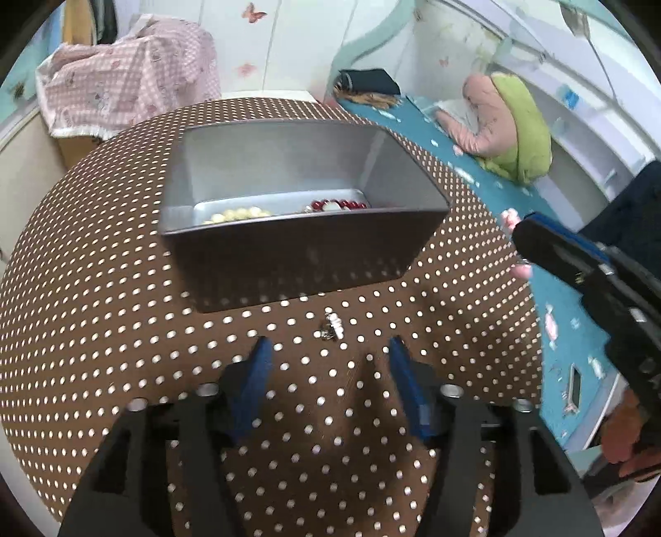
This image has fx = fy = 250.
Tell me the distance between the camera and the grey metal box at [298, 243]. Use centimetres.
11.0
please estimate depth for the point at [253, 149]
Use centimetres.
15.5
closer to camera: the point at [232, 77] or the small silver-white trinket at [330, 326]?
small silver-white trinket at [330, 326]
